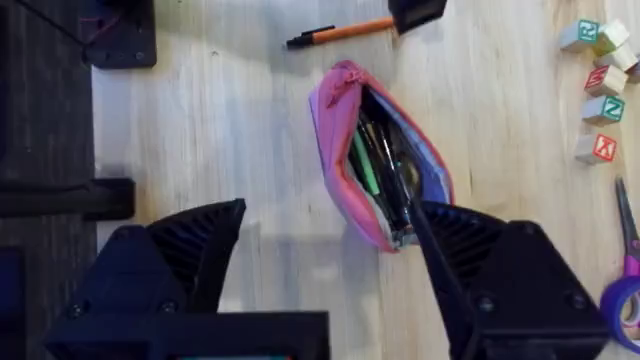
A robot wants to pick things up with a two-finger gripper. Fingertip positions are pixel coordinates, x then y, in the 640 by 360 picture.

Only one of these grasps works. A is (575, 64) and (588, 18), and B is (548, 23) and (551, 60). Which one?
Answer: A

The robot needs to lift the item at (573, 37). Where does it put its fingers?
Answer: [[558, 18], [585, 61]]

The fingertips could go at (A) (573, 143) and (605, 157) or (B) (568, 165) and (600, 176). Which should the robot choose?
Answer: A

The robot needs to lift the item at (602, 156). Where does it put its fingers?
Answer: [[567, 130], [607, 173]]

